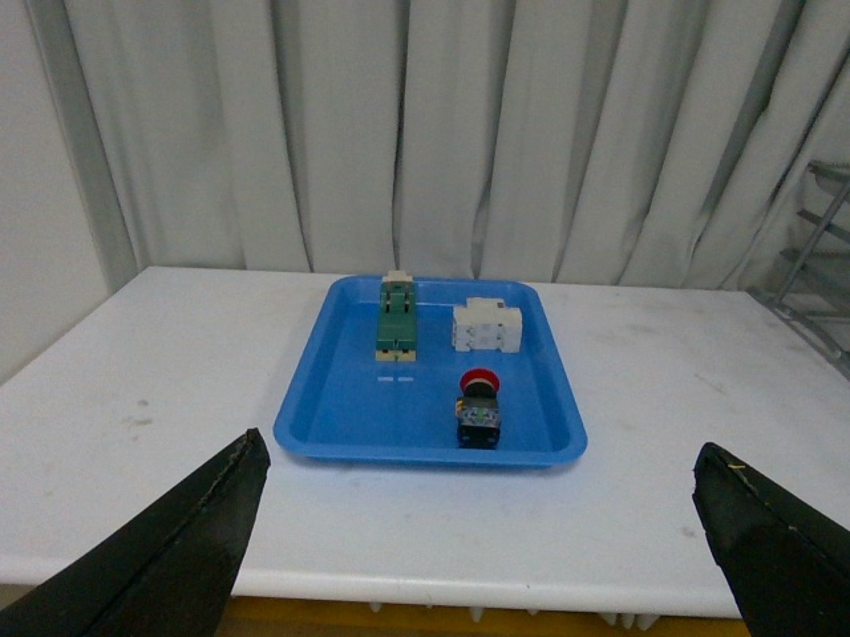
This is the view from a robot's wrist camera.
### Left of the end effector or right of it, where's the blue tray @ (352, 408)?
Left.

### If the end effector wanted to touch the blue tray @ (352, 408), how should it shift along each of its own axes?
3.1 inches to the left, 10.2 inches down, 13.0 inches forward.

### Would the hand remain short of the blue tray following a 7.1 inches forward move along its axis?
Yes.

